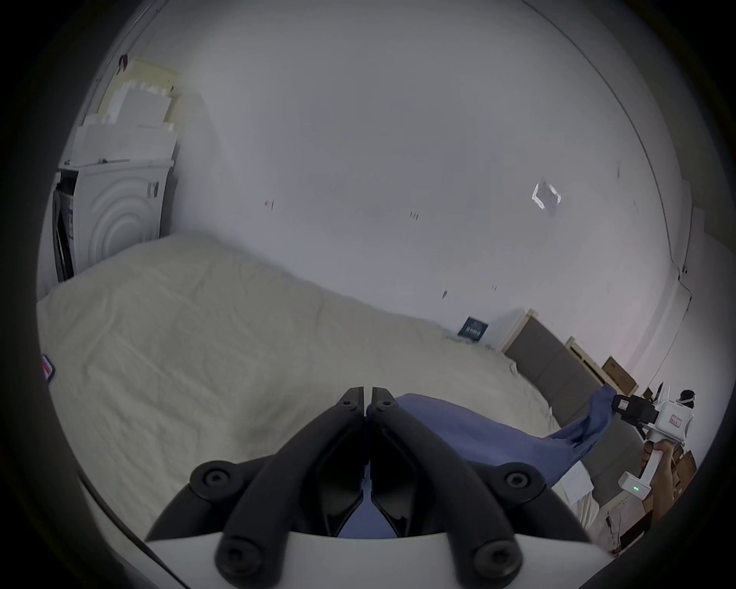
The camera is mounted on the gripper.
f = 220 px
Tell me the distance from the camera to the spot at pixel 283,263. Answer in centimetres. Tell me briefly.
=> Looks like 101.0 centimeters.
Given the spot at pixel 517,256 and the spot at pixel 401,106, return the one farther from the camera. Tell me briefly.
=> Farther: the spot at pixel 517,256
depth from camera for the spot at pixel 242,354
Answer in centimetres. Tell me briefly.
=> Roughly 46.8 centimeters from the viewpoint.
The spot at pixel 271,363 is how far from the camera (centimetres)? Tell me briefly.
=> 49.2 centimeters from the camera.
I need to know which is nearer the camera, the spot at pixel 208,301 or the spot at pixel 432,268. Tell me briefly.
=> The spot at pixel 208,301, I think.
